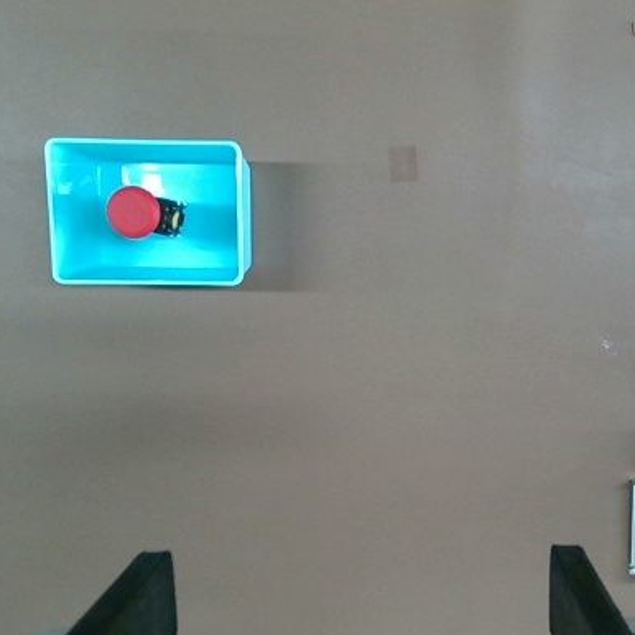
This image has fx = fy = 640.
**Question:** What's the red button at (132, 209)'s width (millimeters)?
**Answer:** 38 mm

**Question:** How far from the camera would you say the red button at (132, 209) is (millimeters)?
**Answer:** 469 mm

